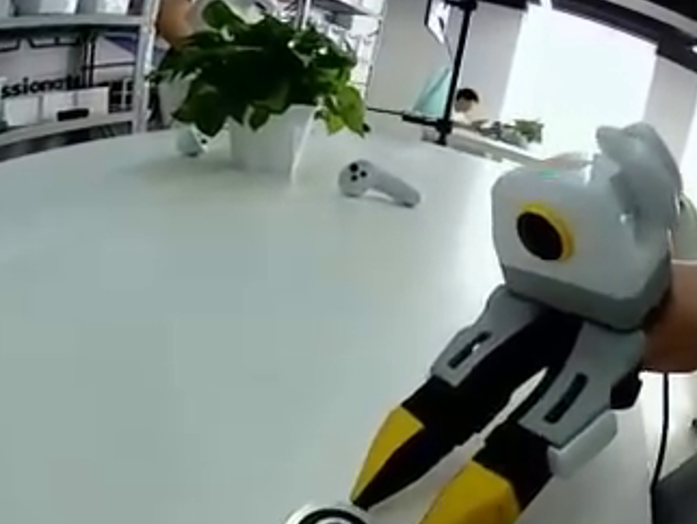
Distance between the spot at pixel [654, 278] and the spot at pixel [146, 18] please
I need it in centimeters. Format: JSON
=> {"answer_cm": 252}
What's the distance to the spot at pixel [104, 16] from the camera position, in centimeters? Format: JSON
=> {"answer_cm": 178}
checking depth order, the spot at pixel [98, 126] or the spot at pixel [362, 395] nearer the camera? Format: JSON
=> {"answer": "spot at pixel [362, 395]"}
